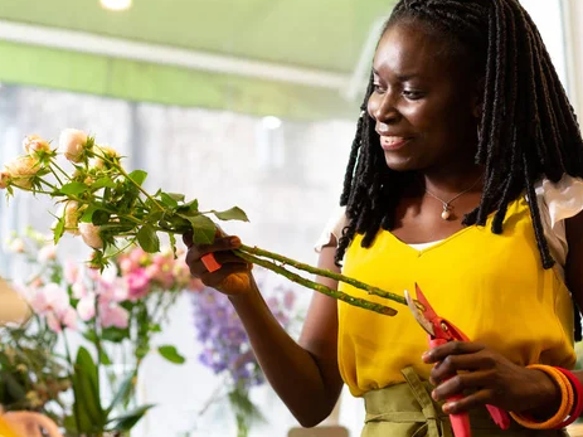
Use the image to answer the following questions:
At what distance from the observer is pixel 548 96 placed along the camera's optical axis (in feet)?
4.04

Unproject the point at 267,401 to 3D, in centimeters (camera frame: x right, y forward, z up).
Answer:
(-6, 263, -49)

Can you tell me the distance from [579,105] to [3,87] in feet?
5.43

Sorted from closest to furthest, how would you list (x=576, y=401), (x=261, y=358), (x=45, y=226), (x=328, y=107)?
(x=576, y=401)
(x=261, y=358)
(x=45, y=226)
(x=328, y=107)

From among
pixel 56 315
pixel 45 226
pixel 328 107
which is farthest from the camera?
pixel 328 107

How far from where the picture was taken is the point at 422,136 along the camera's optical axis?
3.78ft

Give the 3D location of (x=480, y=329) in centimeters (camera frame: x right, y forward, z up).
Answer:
(20, 105, -12)

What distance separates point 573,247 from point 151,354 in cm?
161

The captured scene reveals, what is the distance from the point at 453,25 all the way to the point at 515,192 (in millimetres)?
218

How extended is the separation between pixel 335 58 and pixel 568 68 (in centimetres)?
70

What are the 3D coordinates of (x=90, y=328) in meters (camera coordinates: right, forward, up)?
(-0.45, 2.18, -0.24)

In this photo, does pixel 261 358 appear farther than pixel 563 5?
No

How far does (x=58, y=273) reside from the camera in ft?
7.37

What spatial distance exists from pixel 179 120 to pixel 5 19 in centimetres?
52

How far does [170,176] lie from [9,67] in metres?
0.50

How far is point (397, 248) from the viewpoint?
1153 mm

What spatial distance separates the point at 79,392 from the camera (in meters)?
2.03

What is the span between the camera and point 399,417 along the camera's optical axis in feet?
3.61

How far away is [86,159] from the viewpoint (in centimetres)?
100

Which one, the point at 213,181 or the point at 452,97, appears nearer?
the point at 452,97

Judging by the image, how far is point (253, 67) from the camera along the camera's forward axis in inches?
112

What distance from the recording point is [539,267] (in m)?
1.09
